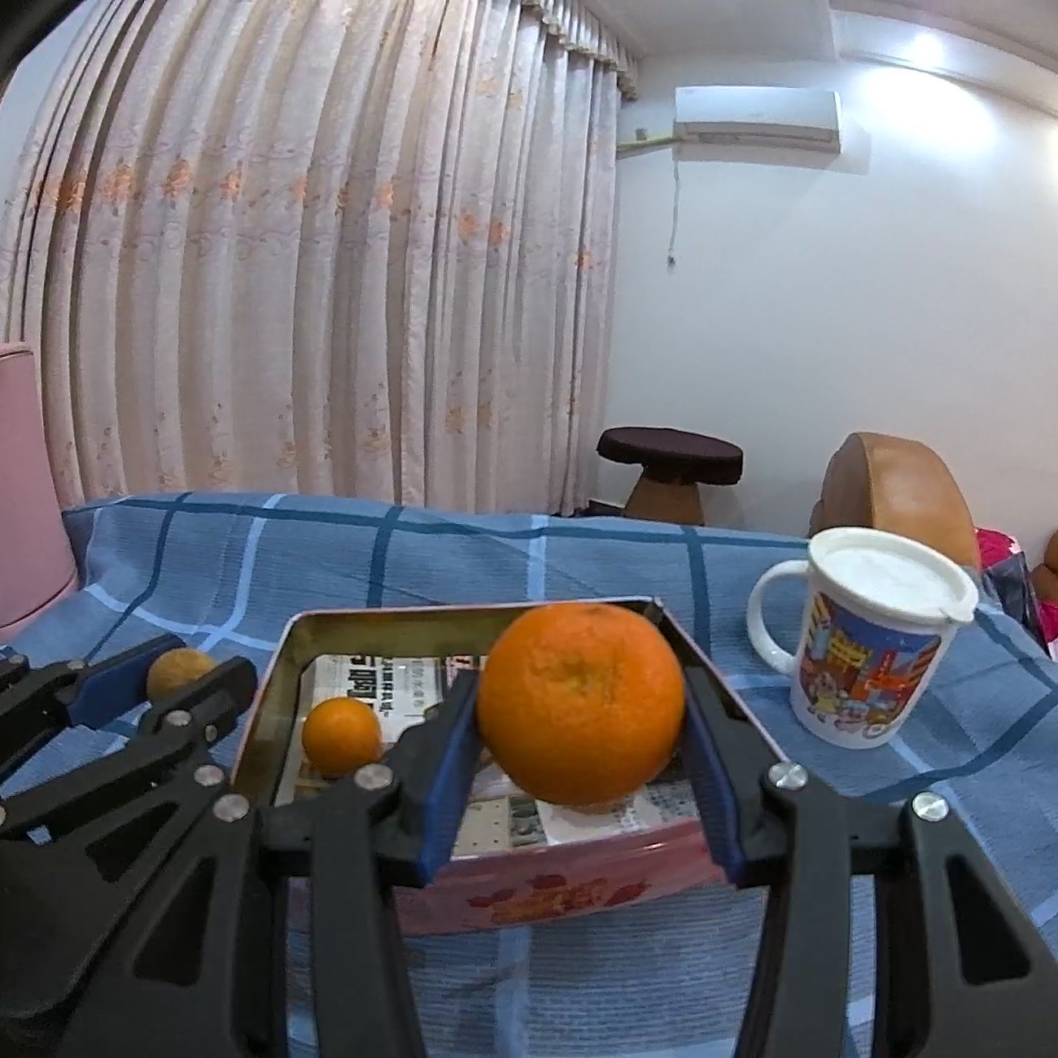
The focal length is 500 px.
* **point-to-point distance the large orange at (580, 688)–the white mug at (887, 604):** 6.6in.
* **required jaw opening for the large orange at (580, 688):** 1.7in.
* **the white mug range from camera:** 7.5in.
